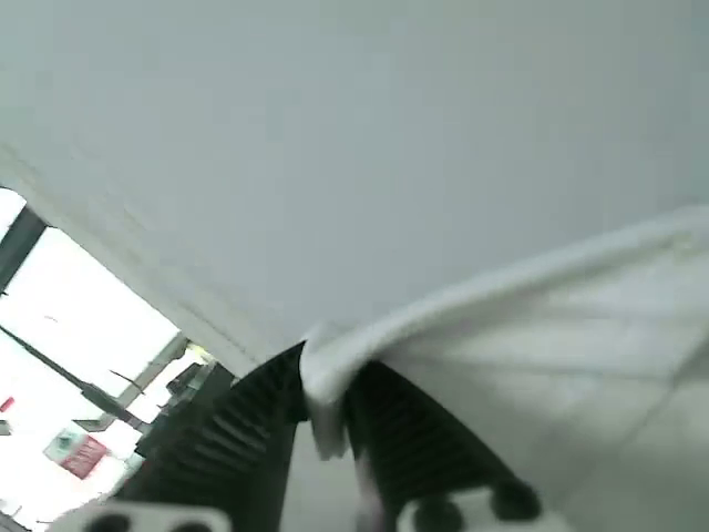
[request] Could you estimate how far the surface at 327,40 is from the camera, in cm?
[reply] Roughly 52.5 cm.
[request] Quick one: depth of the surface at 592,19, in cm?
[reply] Roughly 46.8 cm.
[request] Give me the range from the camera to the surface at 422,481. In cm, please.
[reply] Roughly 8.5 cm.
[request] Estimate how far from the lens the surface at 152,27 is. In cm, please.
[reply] Roughly 56.6 cm.
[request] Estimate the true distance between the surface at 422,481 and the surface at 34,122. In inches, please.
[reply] Roughly 29.6 in.
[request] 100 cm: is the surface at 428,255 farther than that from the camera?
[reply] No.
